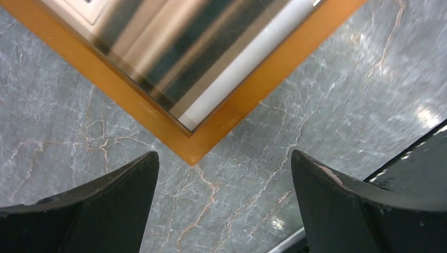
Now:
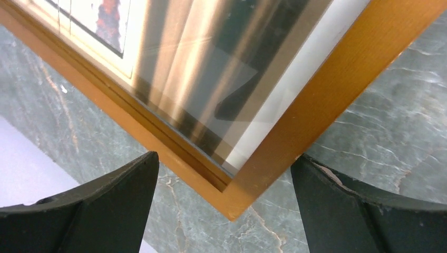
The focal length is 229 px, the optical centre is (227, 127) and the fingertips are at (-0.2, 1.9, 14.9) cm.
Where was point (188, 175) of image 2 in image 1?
[158, 123]
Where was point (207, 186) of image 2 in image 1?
[175, 132]
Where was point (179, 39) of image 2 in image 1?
[165, 2]
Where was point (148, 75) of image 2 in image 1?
[118, 26]
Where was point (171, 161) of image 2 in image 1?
[141, 110]
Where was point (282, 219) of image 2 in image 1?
[220, 167]
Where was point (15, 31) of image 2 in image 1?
out of view
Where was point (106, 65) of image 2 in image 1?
[61, 3]
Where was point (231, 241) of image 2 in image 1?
[164, 201]
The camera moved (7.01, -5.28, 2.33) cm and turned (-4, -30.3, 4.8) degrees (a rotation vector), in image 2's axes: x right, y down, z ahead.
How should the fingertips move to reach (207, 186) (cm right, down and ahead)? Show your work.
In image 1: (175, 132)
Lens distortion: small
With the camera's turn undone = (175, 132) rotated by (4, 30.3, -4.8) degrees = (299, 115)
Shift in x = 299 - 207 = 92 px
Pixels from centre = 299 - 227 = 72 px
Depth = (focal length * move right - pixels from centre * move ahead) / shift = (229 * 7.01 - 72 * 2.33) / 92 = (1605.29 - 167.76) / 92 = 1437.53 / 92 = 15.6 cm
Right of the camera = (x - centre x) * depth / focal length = (207 - 227) * 15.6 / 229 = -1.4 cm
Down from the camera = (y - centre y) * depth / focal length = (186 - 127) * 15.6 / 229 = 4.0 cm
From the fingertips = (right, down, depth) - fingertips = (-1.4, 4.0, 15.6) - (-0.2, 1.9, 14.9) = (-1.2, 2.1, 0.7) cm
Would closing now pinch that exact spot? no
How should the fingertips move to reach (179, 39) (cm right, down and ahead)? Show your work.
In image 1: (165, 2)
Lens distortion: small
With the camera's turn undone = (165, 2) rotated by (4, 30.3, -4.8) degrees = (277, -17)
Shift in x = 277 - 179 = 98 px
Pixels from centre = 277 - 227 = 50 px
Depth = (focal length * move right - pixels from centre * move ahead) / shift = (229 * 7.01 - 50 * 2.33) / 98 = (1605.29 - 116.5) / 98 = 1488.79 / 98 = 15.2 cm
Right of the camera = (x - centre x) * depth / focal length = (179 - 227) * 15.2 / 229 = -3.2 cm
Down from the camera = (y - centre y) * depth / focal length = (39 - 127) * 15.2 / 229 = -5.8 cm
From the fingertips = (right, down, depth) - fingertips = (-3.2, -5.8, 15.2) - (-0.2, 1.9, 14.9) = (-3.0, -7.7, 0.3) cm
Would closing now pinch that exact spot? no
